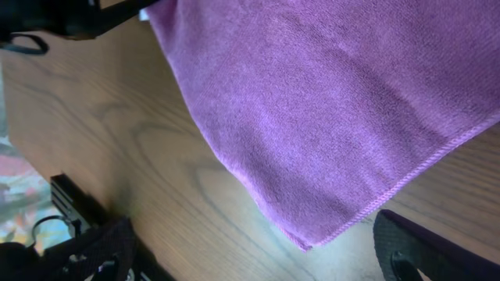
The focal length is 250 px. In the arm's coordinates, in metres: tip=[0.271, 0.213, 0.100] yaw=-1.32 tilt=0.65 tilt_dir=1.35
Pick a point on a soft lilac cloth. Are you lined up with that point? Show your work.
Soft lilac cloth: at (339, 89)
Where the gripper would land if it went straight down: (331, 170)
Offset right in the image ≈ 0.002 m
Offset up in the image ≈ 0.057 m
Image right, in the arm's axes = (cos(yaw), sin(yaw)) = (cos(-1.32), sin(-1.32)) = (0.248, -0.969)
Image up, in the arm's axes = (-sin(yaw), cos(yaw)) = (0.969, 0.248)
Move = offset right × image right + offset up × image up = 0.002 × (0.248, -0.969) + 0.057 × (0.969, 0.248) = (0.056, 0.012) m
New position = tip + move = (0.271, 0.213) + (0.056, 0.012) = (0.327, 0.225) m
Length of the move = √(0.056² + 0.012²) = 0.057 m
Lined up (within 0.02 m)? 0.057 ≥ 0.02, so no
